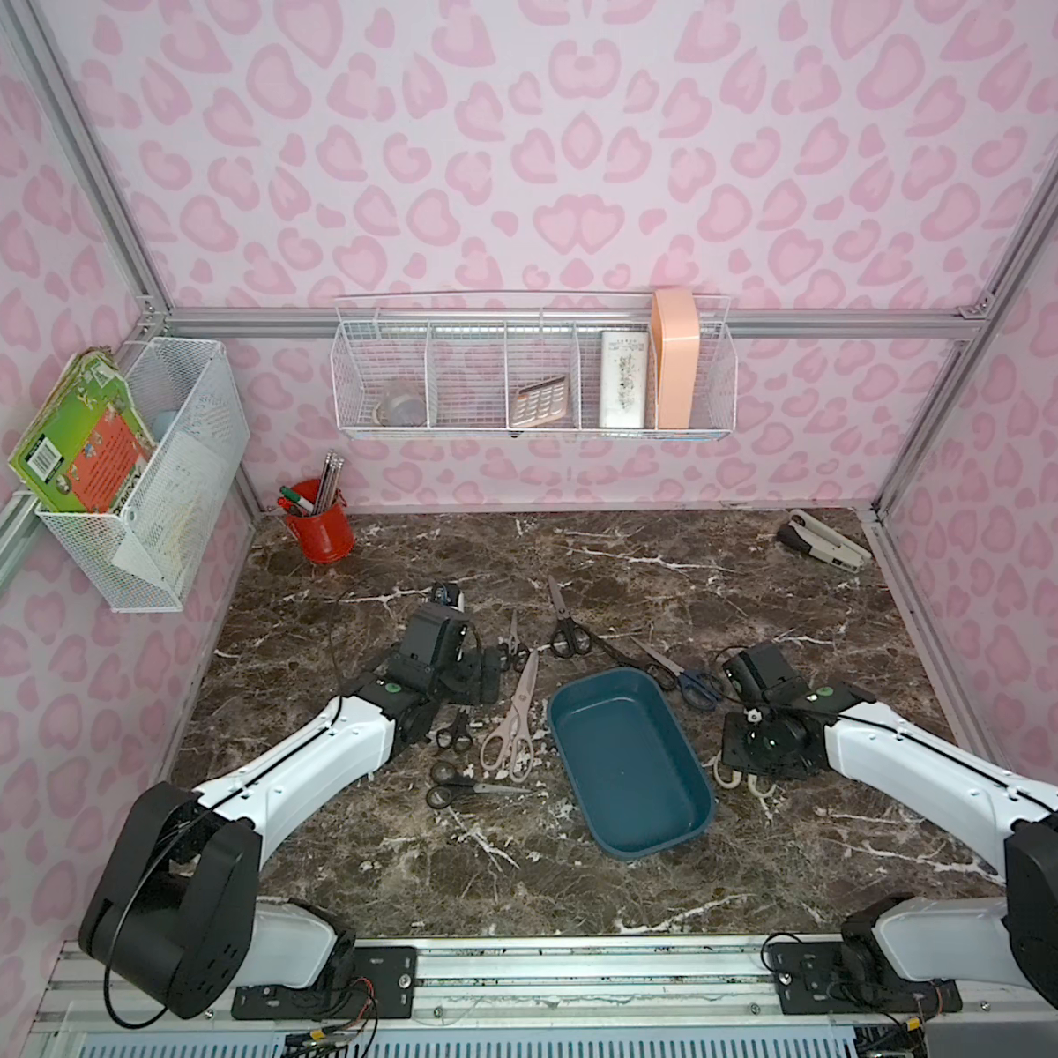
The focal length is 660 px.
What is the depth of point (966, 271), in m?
0.937
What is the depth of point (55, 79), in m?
0.733
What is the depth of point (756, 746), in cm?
75.8
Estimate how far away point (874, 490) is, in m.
1.250
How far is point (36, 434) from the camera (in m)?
0.664
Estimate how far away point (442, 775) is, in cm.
91.5
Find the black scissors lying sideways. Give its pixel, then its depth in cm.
(440, 794), 89.1 cm
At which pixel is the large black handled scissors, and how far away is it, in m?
(569, 638), 1.047 m
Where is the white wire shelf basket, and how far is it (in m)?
(579, 365), 0.904 m
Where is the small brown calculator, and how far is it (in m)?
(546, 399), 0.963 m
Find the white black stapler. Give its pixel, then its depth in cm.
(823, 541), 115.0 cm
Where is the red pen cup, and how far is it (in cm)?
(326, 534), 113.4 cm
